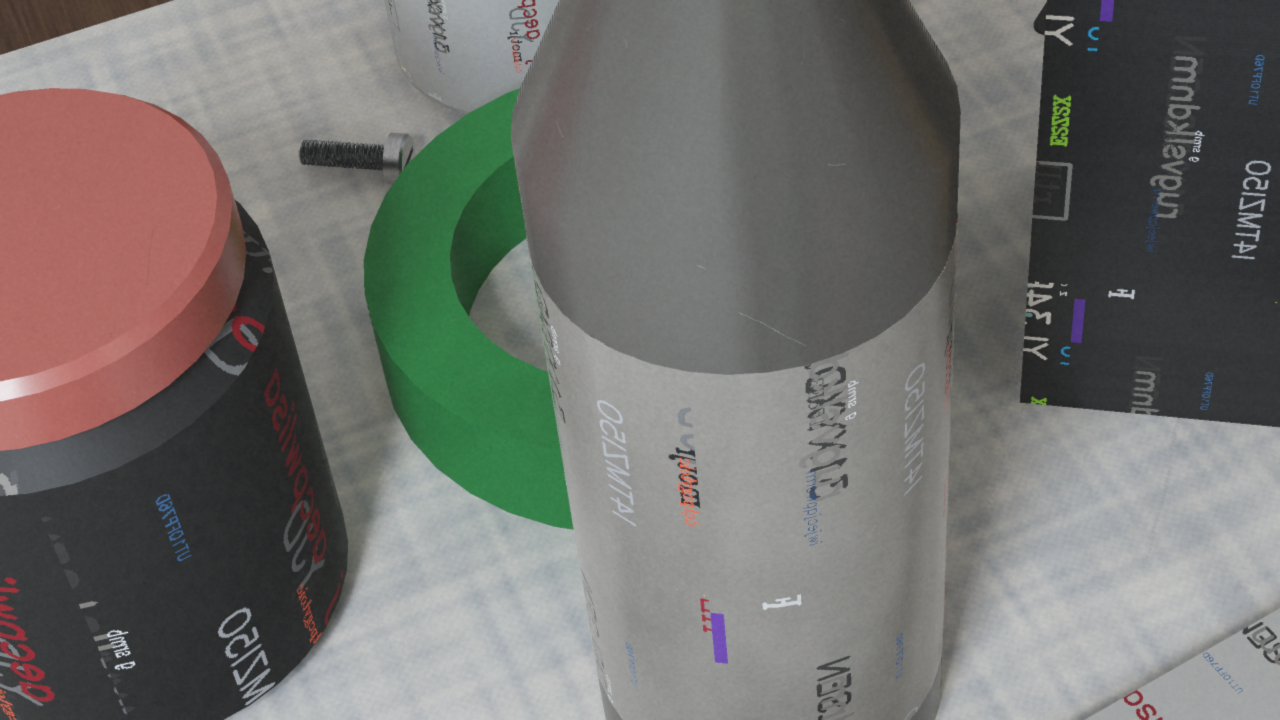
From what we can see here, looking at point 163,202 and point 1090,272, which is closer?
point 163,202

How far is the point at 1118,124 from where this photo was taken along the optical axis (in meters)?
0.391

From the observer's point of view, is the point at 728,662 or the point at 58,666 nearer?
the point at 728,662

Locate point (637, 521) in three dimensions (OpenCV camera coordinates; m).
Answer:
(0.000, 0.024, 0.336)

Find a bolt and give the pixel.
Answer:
(361, 154)

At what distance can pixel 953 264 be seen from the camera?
0.320 meters

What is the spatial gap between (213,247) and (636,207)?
0.095m

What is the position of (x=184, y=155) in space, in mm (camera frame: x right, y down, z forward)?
(-74, -33, 371)

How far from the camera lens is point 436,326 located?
17.42 inches

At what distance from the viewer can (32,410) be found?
342 mm

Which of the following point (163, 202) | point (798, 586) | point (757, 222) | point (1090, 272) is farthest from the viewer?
point (1090, 272)

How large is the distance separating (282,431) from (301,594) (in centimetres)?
3.7

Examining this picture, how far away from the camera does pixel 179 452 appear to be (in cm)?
35.9

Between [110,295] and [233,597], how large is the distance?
0.064 meters

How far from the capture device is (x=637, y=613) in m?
0.356

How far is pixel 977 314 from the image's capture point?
46.6cm

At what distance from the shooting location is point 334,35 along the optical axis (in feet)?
1.784

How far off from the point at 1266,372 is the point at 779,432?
0.152 metres
